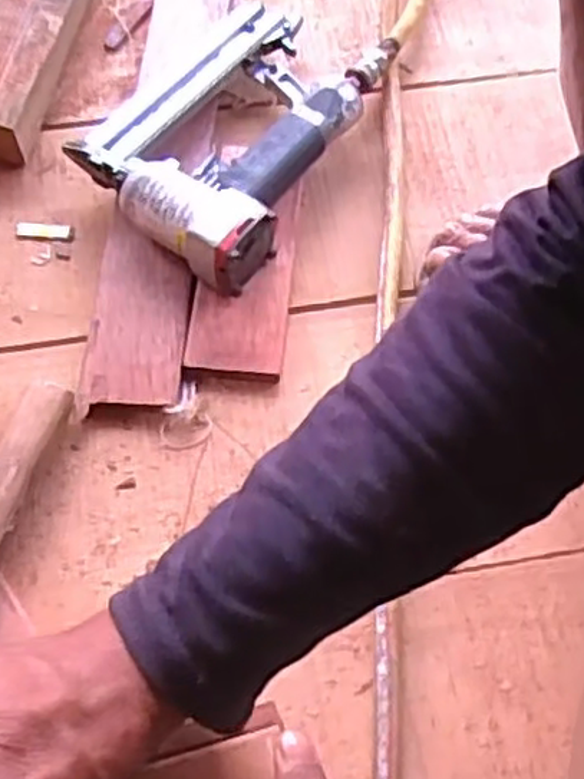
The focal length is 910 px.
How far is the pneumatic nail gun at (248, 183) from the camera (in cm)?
68.1
